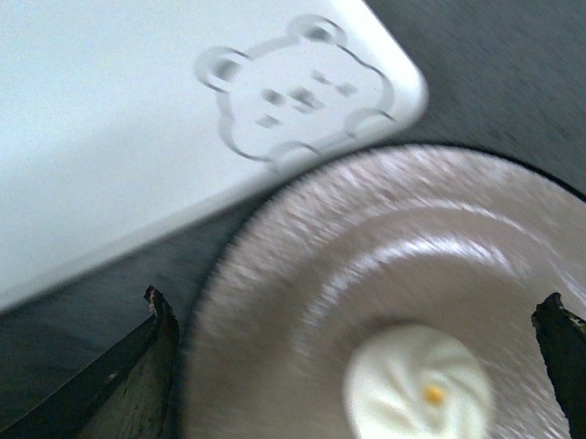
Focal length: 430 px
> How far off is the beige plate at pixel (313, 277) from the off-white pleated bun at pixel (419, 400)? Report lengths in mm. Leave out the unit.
68
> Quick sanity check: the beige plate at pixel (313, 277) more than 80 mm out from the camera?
Yes.
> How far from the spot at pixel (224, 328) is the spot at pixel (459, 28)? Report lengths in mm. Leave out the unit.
258
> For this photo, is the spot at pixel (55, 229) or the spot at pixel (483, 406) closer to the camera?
spot at pixel (483, 406)
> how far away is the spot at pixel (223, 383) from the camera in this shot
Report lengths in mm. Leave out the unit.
167
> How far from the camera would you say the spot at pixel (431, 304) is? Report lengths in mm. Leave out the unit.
200
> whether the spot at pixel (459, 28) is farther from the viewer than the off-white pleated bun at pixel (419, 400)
Yes.
